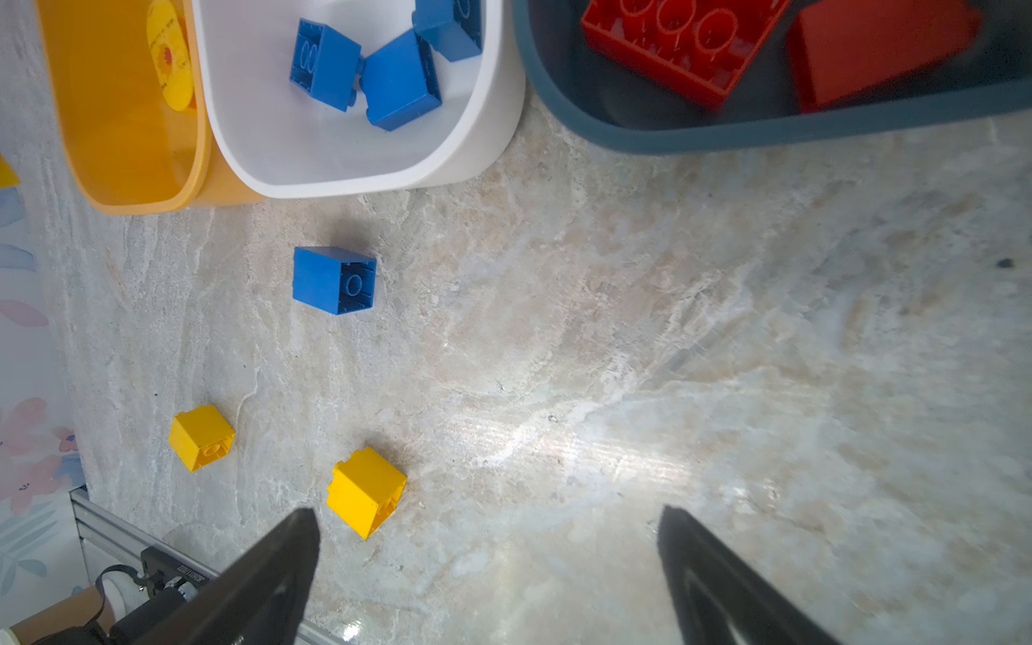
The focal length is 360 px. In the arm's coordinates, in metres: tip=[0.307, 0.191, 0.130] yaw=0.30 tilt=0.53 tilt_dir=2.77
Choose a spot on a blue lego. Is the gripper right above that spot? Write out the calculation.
Blue lego: pixel (335, 274)
Where the gripper would land: (572, 388)
Error right in the picture ~ -0.135 m
Error up in the picture ~ 0.057 m
Picture right, in the arm's axes = (cos(yaw), sin(yaw)) = (cos(0.30), sin(0.30)) = (0.955, 0.296)
Picture up, in the arm's axes = (-sin(yaw), cos(yaw)) = (-0.296, 0.955)
Move = error right * picture right + error up * picture up = -0.135 * (0.955, 0.296) + 0.057 * (-0.296, 0.955) = (-0.146, 0.014) m
Target = tip + move = (0.307, 0.191) + (-0.146, 0.014) = (0.161, 0.205) m
Length of the move = sqrt((-0.146)**2 + 0.014**2) = 0.147 m
Lined up (within 0.02 m)? 0.147 >= 0.02, so no
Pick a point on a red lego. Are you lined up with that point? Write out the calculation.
Red lego: pixel (689, 43)
Where the gripper would land: (572, 388)
Error right in the picture ~ 0.045 m
Error up in the picture ~ 0.141 m
Picture right, in the arm's axes = (cos(yaw), sin(yaw)) = (cos(0.30), sin(0.30)) = (0.955, 0.296)
Picture up, in the arm's axes = (-sin(yaw), cos(yaw)) = (-0.296, 0.955)
Move = error right * picture right + error up * picture up = 0.045 * (0.955, 0.296) + 0.141 * (-0.296, 0.955) = (0.001, 0.148) m
Target = tip + move = (0.307, 0.191) + (0.001, 0.148) = (0.308, 0.339) m
Length of the move = sqrt(0.001**2 + 0.148**2) = 0.148 m
Lined up (within 0.02 m)? 0.148 >= 0.02, so no
